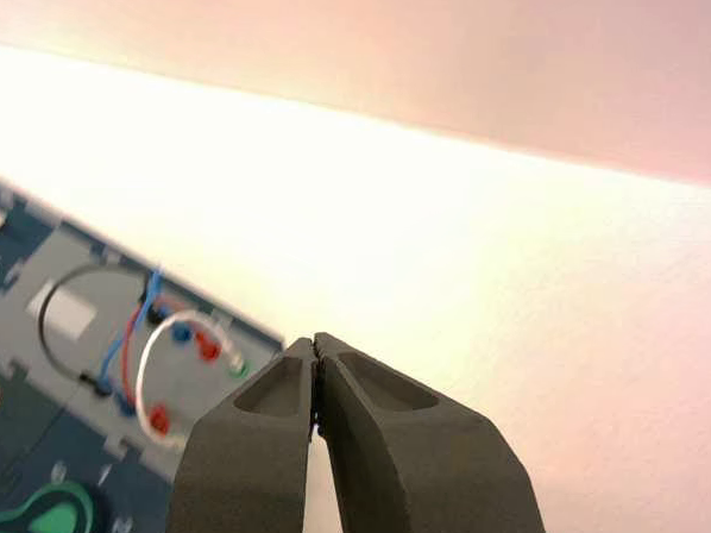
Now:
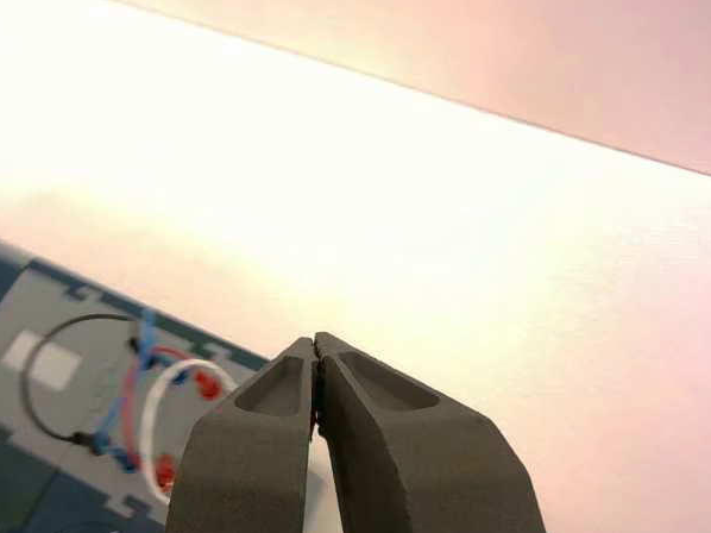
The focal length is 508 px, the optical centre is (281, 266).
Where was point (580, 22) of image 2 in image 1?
[479, 42]
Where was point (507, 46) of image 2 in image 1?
[416, 69]
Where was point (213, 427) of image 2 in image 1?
on the gripper
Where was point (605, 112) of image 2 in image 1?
[518, 122]
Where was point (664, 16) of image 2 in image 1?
[551, 31]
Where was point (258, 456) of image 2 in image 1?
on the gripper
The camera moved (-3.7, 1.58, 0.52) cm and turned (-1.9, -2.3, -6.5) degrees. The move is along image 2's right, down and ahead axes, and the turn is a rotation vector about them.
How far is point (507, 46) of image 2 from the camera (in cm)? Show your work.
Same point in image 1: (416, 69)
Lens distortion: small
Corrected for the turn = (416, 69) rotated by (1.9, 2.3, 6.5) degrees = (463, 65)
Disparity in x = 463 − 507 = -44 px
Pixels from centre = 463 − 281 = 182 px
Depth = (focal length × move right − pixels from centre × move ahead) / disparity = (508 × (-3.7) − 182 × 0.52) / (-44) = (-1879.6 − 94.64) / (-44) = -1974.24 / (-44) = 44.9 cm
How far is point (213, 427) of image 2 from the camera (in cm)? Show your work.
Same point in image 1: it moves with the camera, so can't triangulate
Depth by eye ≈ 8.1 cm
